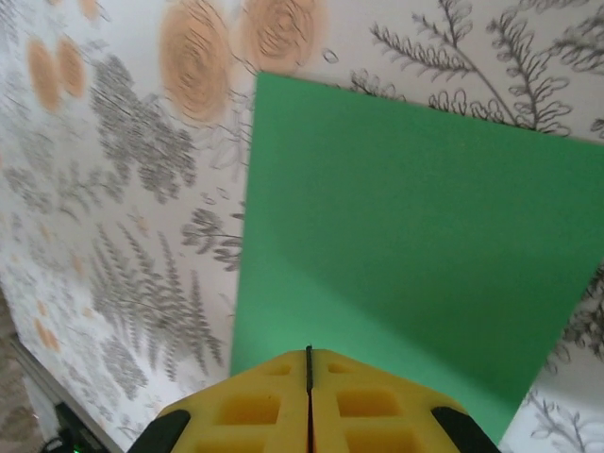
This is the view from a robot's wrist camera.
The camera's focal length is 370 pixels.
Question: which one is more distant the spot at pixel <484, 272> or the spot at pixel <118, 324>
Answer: the spot at pixel <118, 324>

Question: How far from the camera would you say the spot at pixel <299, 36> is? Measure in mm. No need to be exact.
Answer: 100 mm

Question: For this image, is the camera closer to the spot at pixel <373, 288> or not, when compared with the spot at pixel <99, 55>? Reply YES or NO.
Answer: YES

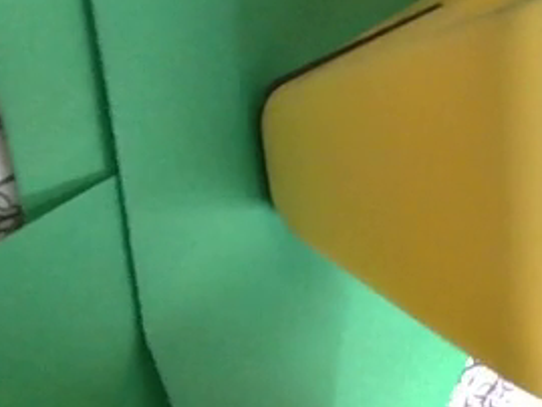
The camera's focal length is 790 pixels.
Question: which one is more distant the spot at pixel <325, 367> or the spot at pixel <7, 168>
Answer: the spot at pixel <325, 367>

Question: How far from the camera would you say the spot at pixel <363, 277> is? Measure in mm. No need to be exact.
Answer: 76 mm

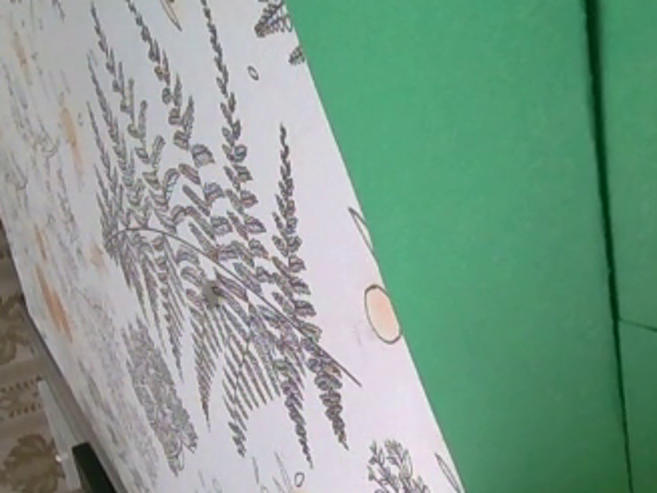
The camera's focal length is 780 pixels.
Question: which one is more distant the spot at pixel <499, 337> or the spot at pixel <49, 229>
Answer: the spot at pixel <49, 229>

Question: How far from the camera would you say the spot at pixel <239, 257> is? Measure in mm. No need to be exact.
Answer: 144 mm

